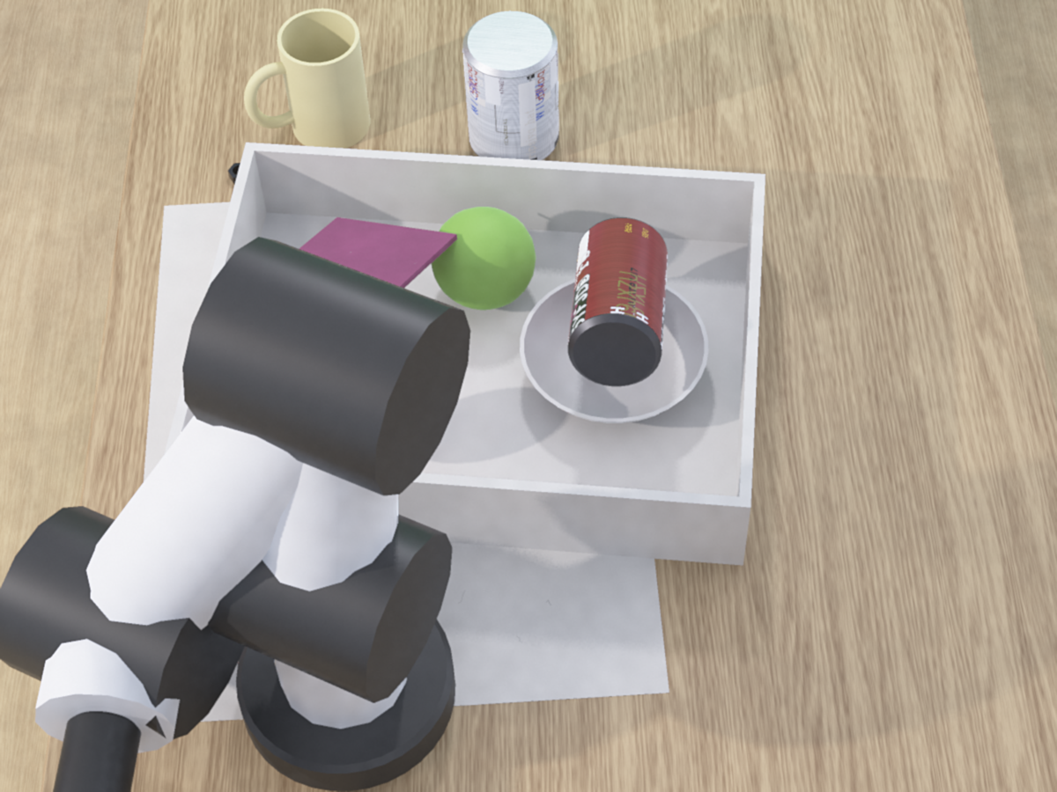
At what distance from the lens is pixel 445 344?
1.02 m

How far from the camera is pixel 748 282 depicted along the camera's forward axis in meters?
1.41

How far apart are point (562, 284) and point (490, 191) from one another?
10.3 cm

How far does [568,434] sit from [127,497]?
32.2 centimetres

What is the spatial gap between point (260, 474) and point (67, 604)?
178 millimetres

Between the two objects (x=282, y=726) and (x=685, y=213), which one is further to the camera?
(x=685, y=213)

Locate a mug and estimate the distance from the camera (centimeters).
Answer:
(320, 87), 150.4 centimeters

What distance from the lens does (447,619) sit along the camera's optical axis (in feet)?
4.27

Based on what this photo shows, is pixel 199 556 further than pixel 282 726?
No

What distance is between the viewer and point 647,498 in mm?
1268

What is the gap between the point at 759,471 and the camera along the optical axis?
4.490ft

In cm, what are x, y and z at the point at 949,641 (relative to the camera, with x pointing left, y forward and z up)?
(-28.4, 128.4, -16.7)

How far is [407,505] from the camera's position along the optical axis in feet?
4.28

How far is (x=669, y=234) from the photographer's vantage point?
4.894 ft

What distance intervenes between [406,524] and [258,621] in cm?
10.4

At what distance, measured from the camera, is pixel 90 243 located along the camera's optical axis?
8.057ft

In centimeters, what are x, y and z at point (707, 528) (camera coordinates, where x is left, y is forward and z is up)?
(-12.2, 128.8, -9.0)

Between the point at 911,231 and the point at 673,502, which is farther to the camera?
the point at 911,231
